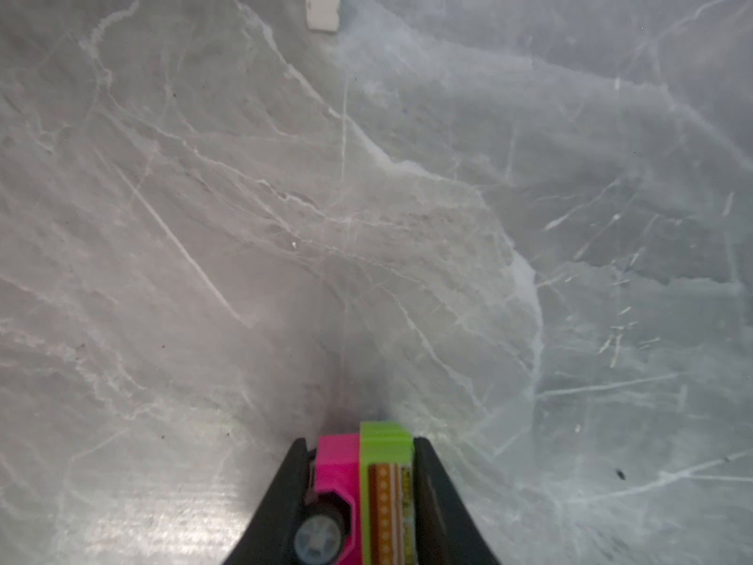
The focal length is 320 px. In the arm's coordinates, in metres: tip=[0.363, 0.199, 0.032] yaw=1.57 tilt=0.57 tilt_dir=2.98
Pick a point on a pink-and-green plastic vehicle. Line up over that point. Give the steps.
Pink-and-green plastic vehicle: pixel (351, 477)
Where the gripper would land: (357, 453)
Offset right in the image ≈ -0.003 m
Offset up in the image ≈ 0.001 m
Image right, in the arm's axes = (cos(yaw), sin(yaw)) = (cos(1.57), sin(1.57)) = (0.001, 1.000)
Image up, in the arm's axes = (-sin(yaw), cos(yaw)) = (-1.000, 0.001)
Move = offset right × image right + offset up × image up = -0.003 × (0.001, 1.000) + 0.001 × (-1.000, 0.001) = (-0.001, -0.003) m
Goal = tip + move = (0.363, 0.199) + (-0.001, -0.003) = (0.362, 0.196) m
Length of the move = √((-0.001)² + (-0.003)²) = 0.003 m
Lined up before the move (within 0.02 m)? 0.003 < 0.02, so yes
